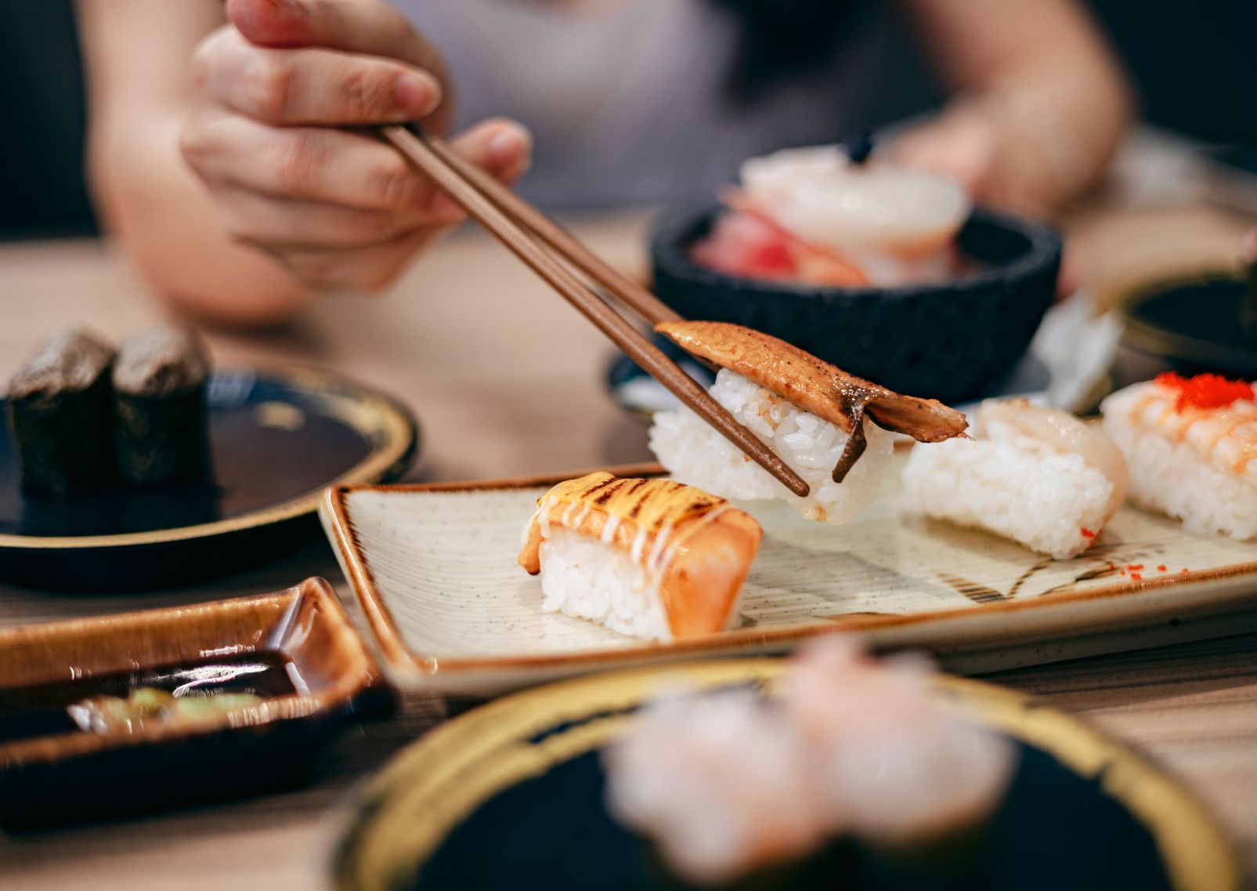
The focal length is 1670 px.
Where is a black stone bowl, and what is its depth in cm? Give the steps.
Position in the image: (885, 321)
Edges: (655, 291), (1040, 317)
Size in the image = √((1040 - 655)² + (317 - 291)²) = 386 px
Actual size ≈ 11.1 cm
Depth = focal length · actual size / size in the image = 1670 · 11.1 / 386 = 48.0 cm
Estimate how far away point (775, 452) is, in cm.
41.3
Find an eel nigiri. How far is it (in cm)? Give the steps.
Position in the image: (791, 423)
Edges: (655, 415), (962, 433)
Size in the image = √((962 - 655)² + (433 - 415)²) = 308 px
Actual size ≈ 7.6 cm
Depth = focal length · actual size / size in the image = 1670 · 7.6 / 308 = 41.2 cm
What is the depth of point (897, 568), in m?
0.421
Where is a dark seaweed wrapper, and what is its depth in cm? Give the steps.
Position in the image: (64, 438)
Edges: (47, 494), (102, 369)
Size in the image = √((102 - 47)² + (494 - 369)²) = 137 px
Actual size ≈ 3.8 cm
Depth = focal length · actual size / size in the image = 1670 · 3.8 / 137 = 46.3 cm
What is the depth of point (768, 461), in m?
0.407
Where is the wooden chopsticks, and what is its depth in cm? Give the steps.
Position in the image: (562, 280)
Edges: (388, 124), (807, 491)
Size in the image = √((807 - 388)² + (491 - 124)²) = 557 px
Actual size ≈ 15.1 cm
Depth = focal length · actual size / size in the image = 1670 · 15.1 / 557 = 45.3 cm
